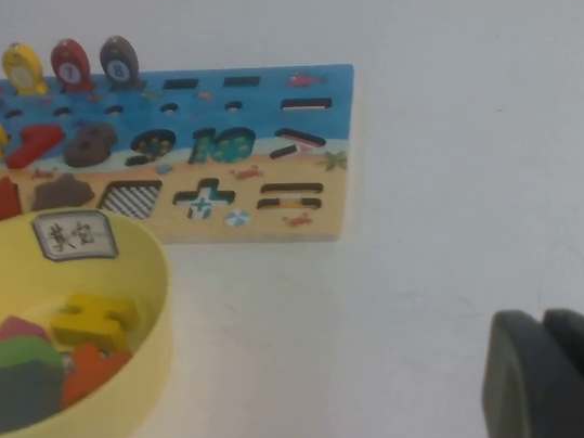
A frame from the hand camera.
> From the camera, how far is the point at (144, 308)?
around 28.7 centimeters
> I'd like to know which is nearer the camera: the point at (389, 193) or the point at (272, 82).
the point at (389, 193)
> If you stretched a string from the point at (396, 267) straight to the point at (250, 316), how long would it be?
around 7.1 centimeters
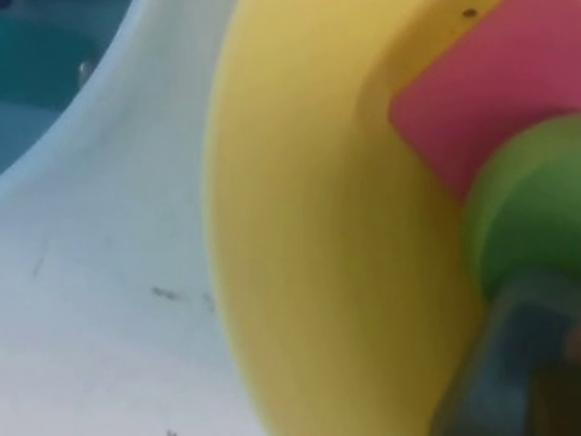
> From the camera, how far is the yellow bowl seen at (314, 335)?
around 14.9 centimeters
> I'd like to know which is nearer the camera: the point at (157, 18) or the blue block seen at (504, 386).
the blue block seen at (504, 386)
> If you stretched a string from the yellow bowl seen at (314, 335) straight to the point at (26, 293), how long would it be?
around 5.9 centimeters
